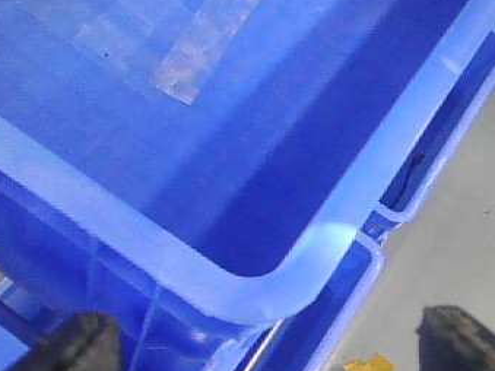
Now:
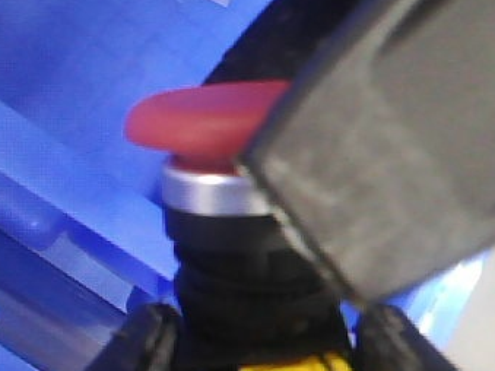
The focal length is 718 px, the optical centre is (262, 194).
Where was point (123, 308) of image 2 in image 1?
hidden
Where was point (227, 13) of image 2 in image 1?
[190, 111]
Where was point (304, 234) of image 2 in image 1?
moved
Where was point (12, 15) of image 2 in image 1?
out of view
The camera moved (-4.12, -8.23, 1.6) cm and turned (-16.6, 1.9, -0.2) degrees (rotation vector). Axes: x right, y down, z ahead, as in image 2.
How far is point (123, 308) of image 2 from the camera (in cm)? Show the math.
Match in image 1: hidden, so can't triangulate
Estimated depth ≈ 35.1 cm
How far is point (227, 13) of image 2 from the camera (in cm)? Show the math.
Match in image 1: (190, 111)
Lens distortion: small
With the camera's turn undone = (190, 111) rotated by (16.6, -1.9, 0.2) degrees = (160, -115)
Parallax in y = -115 - 13 = -128 px
Pixels from centre = -115 - 194 = -309 px
Depth = (focal length * move down - pixels from centre * move ahead) / parallax = (718 * (-8.23) - (-309) * 1.6) / (-128) = (-5909.14 - (-494.4)) / (-128) = -5414.74 / (-128) = 42.3 cm
